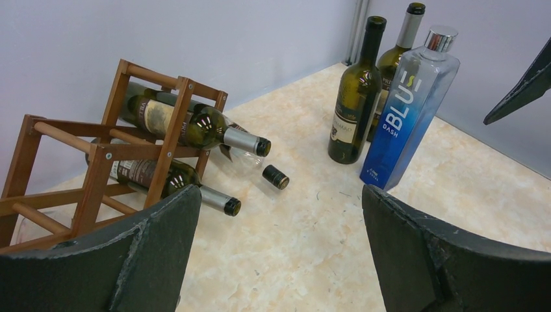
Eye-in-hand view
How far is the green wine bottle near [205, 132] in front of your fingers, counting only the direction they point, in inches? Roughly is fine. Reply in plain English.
Ignoring sideways offset, the green wine bottle near [205, 132] is ahead of the fingertips along the gripper's pointing direction by 9 in.

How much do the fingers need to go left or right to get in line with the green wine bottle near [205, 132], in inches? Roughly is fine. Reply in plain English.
The side offset from the fingertips to the green wine bottle near [205, 132] works out to 5 in to the left.

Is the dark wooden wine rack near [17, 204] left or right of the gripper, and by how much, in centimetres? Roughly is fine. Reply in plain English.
Measured sideways from the fingers, the position of the dark wooden wine rack near [17, 204] is 33 cm to the left.

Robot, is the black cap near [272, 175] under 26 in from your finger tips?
yes

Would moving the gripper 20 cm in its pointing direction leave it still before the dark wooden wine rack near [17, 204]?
no

